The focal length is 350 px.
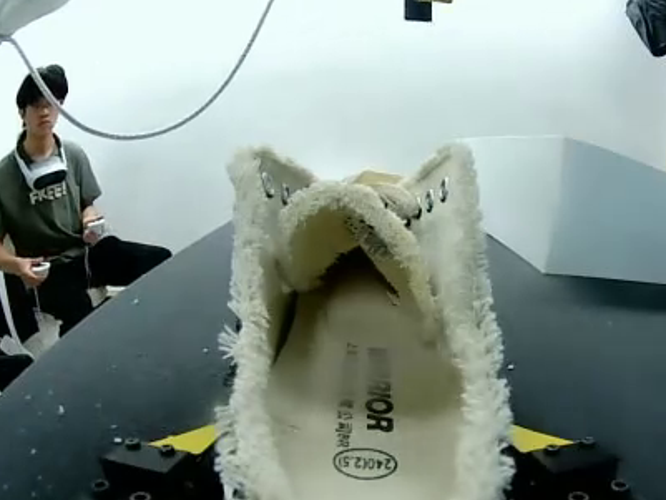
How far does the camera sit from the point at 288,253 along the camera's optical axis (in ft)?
0.44

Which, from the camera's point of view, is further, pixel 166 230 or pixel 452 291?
pixel 166 230

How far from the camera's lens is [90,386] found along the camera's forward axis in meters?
0.14

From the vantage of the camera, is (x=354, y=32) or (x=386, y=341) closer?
(x=386, y=341)

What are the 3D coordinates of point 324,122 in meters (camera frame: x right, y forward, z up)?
(-0.045, 1.498, 0.575)

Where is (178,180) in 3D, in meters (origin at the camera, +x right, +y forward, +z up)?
(-0.781, 1.637, 0.373)

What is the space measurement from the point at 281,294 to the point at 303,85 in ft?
5.02

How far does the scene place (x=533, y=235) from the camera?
13.03 inches

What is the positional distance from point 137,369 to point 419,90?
1.55m

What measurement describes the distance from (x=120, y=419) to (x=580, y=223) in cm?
39.6

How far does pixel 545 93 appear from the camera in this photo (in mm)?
1313

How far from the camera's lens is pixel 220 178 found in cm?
162.0

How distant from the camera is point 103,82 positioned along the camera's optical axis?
4.880ft

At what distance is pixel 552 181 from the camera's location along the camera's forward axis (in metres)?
0.29

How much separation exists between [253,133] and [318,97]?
0.34m

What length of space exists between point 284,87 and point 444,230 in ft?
5.10

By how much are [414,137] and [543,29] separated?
0.91 metres

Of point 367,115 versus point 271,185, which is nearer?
point 271,185

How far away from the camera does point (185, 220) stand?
5.560 ft

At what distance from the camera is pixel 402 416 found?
0.330 feet

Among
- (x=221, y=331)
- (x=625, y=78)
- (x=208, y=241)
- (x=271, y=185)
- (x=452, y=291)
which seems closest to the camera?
(x=452, y=291)

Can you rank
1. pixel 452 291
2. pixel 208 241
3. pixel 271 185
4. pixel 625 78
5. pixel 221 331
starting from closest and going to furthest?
pixel 452 291 → pixel 271 185 → pixel 221 331 → pixel 208 241 → pixel 625 78

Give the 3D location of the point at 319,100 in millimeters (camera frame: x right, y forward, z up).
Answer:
(-69, 1473, 674)
